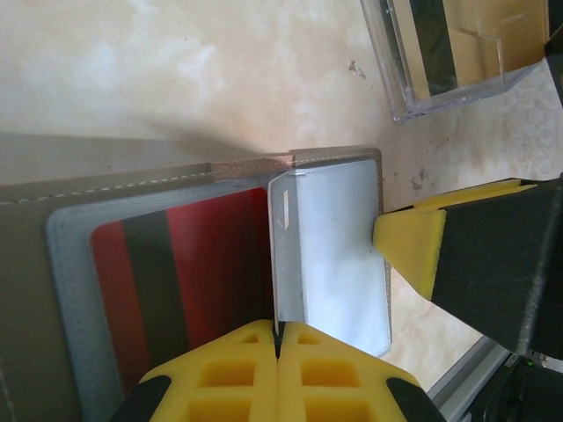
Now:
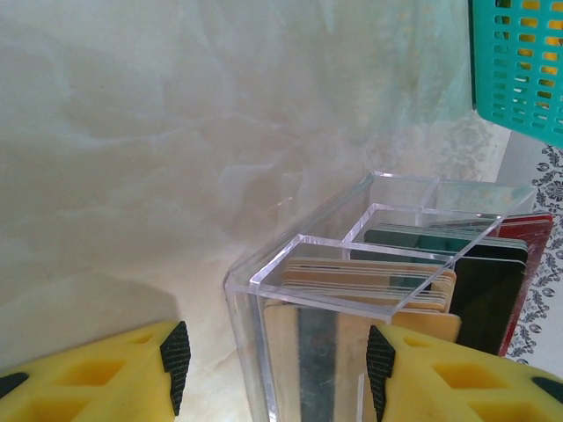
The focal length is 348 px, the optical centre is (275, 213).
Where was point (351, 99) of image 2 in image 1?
out of view
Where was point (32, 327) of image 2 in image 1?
out of view
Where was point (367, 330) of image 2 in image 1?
moved
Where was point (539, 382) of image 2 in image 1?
on the gripper
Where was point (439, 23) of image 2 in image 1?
out of view
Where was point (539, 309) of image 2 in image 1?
out of view
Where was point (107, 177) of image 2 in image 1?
out of view
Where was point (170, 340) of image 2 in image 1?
on the gripper
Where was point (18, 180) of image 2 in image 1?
out of view
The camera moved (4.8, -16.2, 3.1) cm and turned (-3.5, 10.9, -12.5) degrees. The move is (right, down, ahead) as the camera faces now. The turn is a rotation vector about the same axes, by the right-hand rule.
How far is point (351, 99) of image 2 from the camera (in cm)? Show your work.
Match in image 1: out of view, so can't triangulate
Estimated depth: about 13.5 cm
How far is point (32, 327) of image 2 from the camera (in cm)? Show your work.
Match in image 1: out of view, so can't triangulate
Estimated depth: about 6.8 cm
